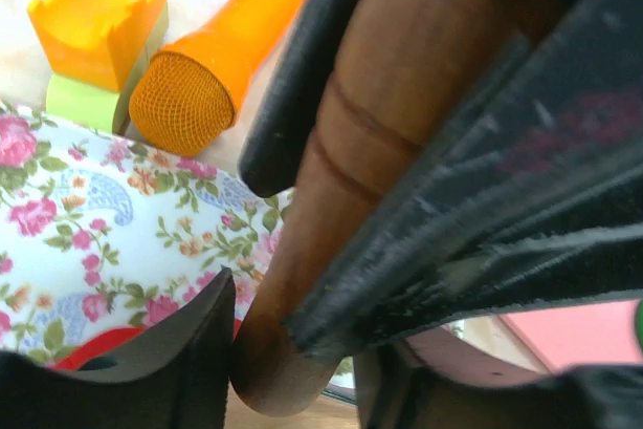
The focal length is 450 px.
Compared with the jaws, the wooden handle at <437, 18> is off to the right.
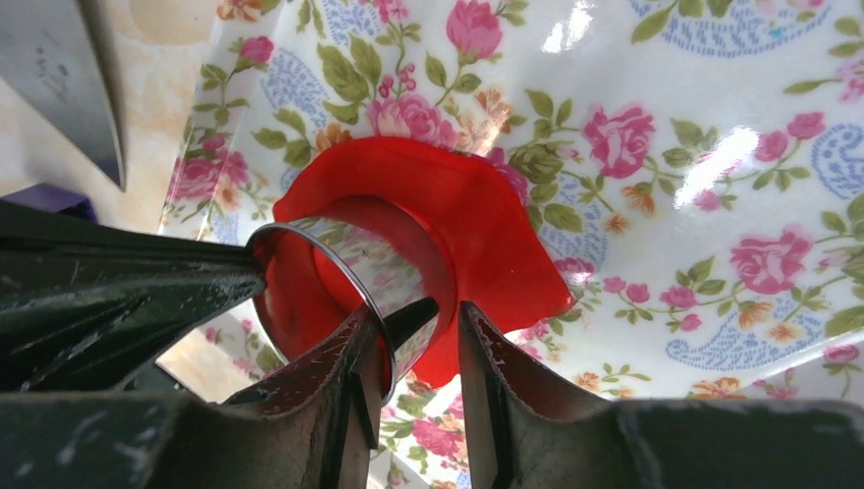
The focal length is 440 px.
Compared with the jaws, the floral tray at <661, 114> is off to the right.
